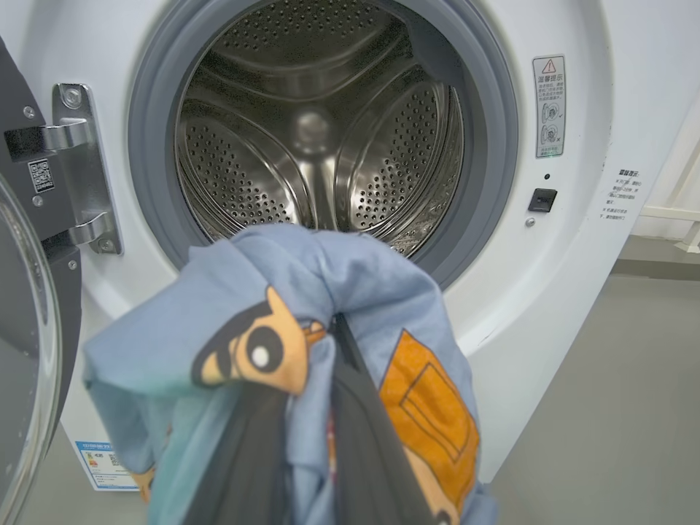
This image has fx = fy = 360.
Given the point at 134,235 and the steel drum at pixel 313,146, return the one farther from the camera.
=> the steel drum at pixel 313,146
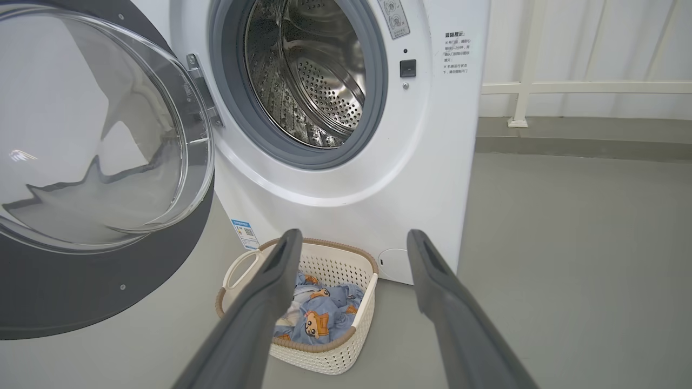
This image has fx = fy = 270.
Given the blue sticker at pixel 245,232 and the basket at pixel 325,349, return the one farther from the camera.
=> the blue sticker
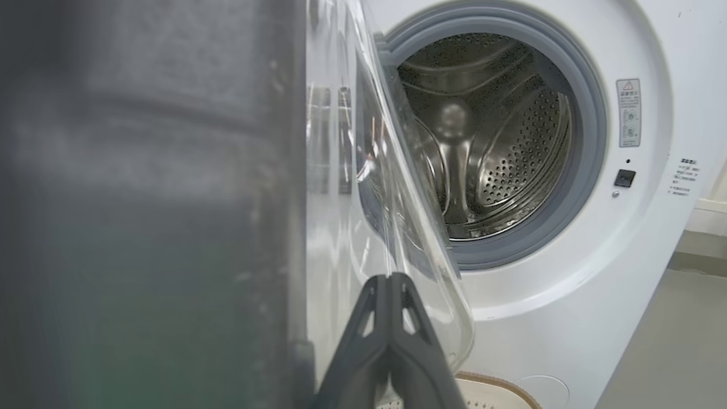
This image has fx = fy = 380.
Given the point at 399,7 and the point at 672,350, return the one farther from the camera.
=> the point at 672,350
